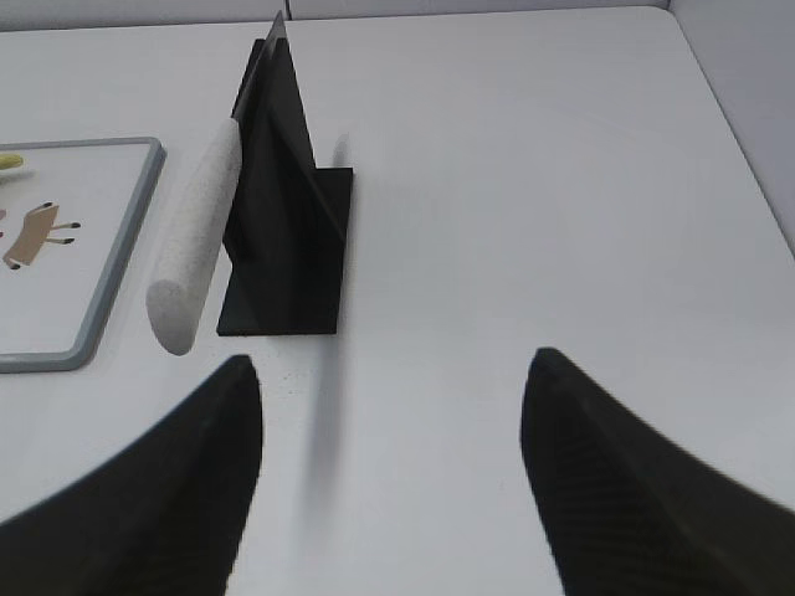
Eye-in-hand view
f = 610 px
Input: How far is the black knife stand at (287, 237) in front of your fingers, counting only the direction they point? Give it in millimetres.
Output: About 272 millimetres along the axis.
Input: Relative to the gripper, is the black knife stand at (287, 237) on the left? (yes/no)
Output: Yes.
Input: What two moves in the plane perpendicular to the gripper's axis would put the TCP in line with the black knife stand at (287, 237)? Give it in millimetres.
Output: It's 64 millimetres left and 68 millimetres down.
